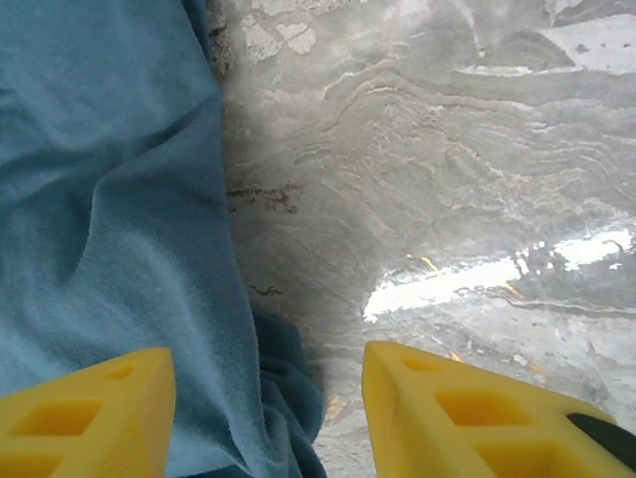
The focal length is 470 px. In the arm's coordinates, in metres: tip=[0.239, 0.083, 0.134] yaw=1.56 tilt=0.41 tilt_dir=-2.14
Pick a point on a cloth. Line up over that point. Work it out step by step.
Cloth: pixel (65, 247)
Where the gripper would land: (362, 207)
Gap right in the image ≈ -0.103 m
Gap up in the image ≈ -0.006 m
Image right, in the arm's axes = (cos(yaw), sin(yaw)) = (cos(1.56), sin(1.56)) = (0.011, 1.000)
Image up, in the arm's axes = (-sin(yaw), cos(yaw)) = (-1.000, 0.011)
Move = gap right × image right + gap up × image up = -0.103 × (0.011, 1.000) + (-0.006) × (-1.000, 0.011) = (0.005, -0.103) m
Goal = tip + move = (0.239, 0.083) + (0.005, -0.103) = (0.244, -0.020) m
Distance to move = √(0.005² + (-0.103)²) = 0.103 m
Lined up before the move (within 0.02 m)? 0.103 ≥ 0.02, so no
